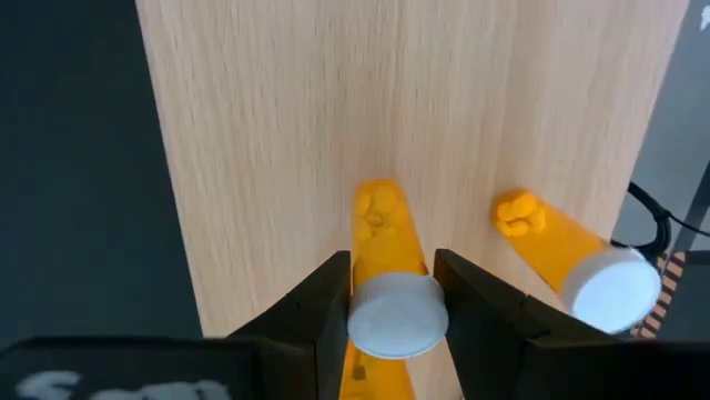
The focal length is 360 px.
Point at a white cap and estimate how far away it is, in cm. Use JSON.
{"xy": [397, 321], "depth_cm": 8.6}
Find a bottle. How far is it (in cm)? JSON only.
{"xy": [602, 279], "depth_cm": 10.2}
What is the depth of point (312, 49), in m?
0.126
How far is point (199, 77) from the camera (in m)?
0.127
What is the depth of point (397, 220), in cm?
12.2
